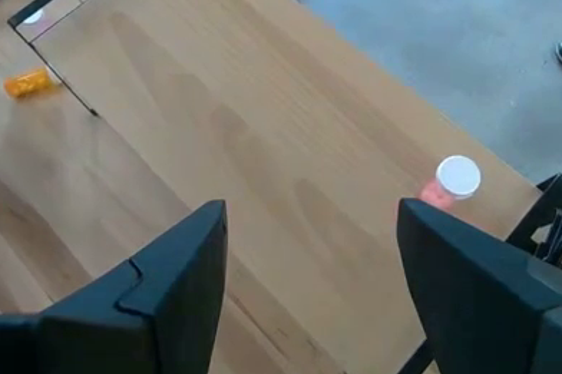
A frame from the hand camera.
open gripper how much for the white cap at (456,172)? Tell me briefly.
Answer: Somewhere near 1.0 in.
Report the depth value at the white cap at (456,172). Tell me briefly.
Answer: Somewhere near 11.5 in.
